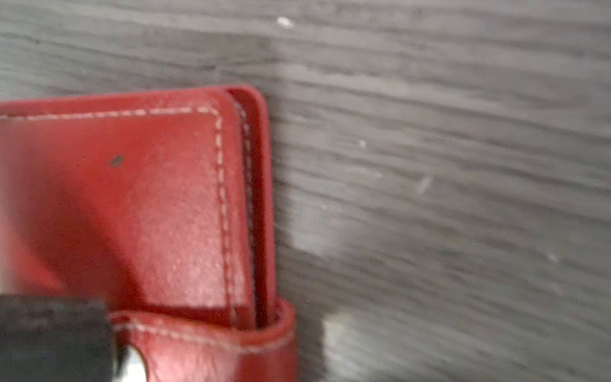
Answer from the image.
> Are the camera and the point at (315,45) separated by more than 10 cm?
No
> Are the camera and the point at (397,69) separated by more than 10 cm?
No
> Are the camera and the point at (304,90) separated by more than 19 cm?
No
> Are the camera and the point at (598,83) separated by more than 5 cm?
Yes
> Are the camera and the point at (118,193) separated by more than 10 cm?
No
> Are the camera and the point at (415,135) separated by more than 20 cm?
No
